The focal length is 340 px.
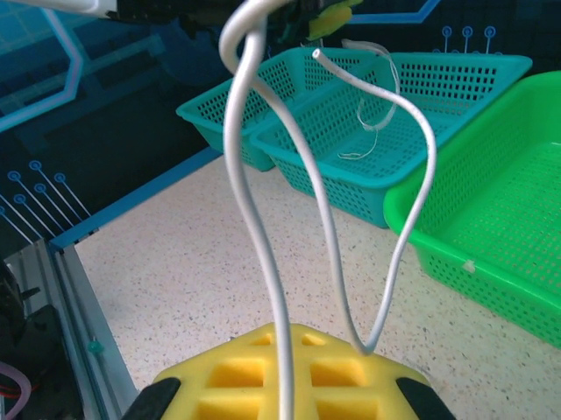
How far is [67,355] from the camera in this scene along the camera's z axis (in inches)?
16.39

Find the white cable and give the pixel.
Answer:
(263, 254)

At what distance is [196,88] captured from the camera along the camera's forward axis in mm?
732

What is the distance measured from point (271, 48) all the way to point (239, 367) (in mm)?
843

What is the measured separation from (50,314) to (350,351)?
533mm

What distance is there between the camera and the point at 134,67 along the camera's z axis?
0.64 meters

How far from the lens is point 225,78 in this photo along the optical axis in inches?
30.04

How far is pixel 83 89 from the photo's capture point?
1.982 ft

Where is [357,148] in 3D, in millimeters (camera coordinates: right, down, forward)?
(133, -115, 605)

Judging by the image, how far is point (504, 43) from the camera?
1.780 feet

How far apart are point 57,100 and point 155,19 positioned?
1.191 feet

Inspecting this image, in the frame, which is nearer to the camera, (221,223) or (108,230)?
(221,223)

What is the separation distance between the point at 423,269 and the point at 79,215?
2.100 feet

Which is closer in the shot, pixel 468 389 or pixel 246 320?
pixel 468 389

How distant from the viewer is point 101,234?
0.60 metres

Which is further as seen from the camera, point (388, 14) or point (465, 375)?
point (388, 14)

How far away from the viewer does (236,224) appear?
53.4cm

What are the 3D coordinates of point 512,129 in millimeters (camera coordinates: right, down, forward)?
(308, -113, 453)
